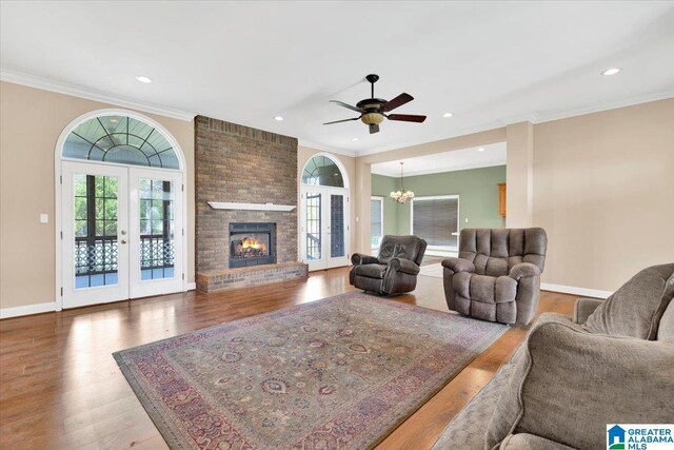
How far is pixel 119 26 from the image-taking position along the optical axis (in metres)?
2.74

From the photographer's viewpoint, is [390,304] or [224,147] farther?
[224,147]

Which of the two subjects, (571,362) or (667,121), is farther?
(667,121)

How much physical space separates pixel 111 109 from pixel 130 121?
0.28 meters

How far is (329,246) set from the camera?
7.37 m

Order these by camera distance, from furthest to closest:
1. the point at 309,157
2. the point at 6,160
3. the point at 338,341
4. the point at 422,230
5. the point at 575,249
1. the point at 422,230
2. the point at 309,157
3. the point at 575,249
4. the point at 6,160
5. the point at 338,341

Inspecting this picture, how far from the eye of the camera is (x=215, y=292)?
16.2 ft

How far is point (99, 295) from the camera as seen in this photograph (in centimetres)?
427

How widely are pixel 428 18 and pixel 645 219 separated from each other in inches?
166

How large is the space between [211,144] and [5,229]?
2.79 meters

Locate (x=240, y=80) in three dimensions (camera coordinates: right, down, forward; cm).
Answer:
(-119, -178, 382)

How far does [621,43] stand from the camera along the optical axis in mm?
3002

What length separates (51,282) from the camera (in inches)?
154

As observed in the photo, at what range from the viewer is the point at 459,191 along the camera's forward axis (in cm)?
962

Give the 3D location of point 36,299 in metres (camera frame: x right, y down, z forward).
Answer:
(-3.73, 0.93, 3.83)

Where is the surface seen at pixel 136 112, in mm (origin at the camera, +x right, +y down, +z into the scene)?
(-2963, -1664, 4562)

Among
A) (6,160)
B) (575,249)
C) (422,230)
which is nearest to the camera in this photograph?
(6,160)

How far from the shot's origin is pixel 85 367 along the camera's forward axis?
246 cm

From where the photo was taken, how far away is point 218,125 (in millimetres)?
5352

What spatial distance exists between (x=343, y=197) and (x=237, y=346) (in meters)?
5.30

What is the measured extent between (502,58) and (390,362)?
3266mm

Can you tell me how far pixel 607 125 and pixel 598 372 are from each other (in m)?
5.43

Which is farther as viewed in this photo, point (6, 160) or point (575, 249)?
point (575, 249)
